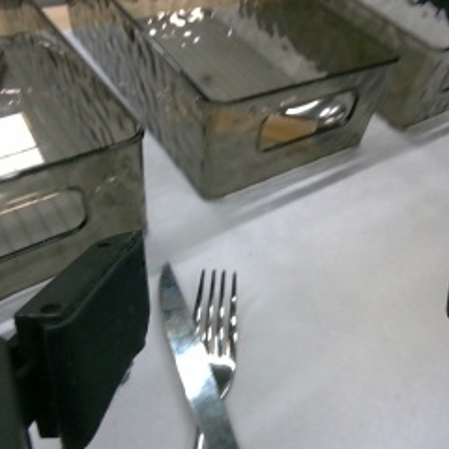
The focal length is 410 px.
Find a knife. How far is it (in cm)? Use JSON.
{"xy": [199, 386], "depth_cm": 19.0}
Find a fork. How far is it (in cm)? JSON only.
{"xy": [214, 309], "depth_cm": 21.9}
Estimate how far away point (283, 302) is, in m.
0.229
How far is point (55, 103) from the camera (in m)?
0.302
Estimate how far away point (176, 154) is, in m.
0.275
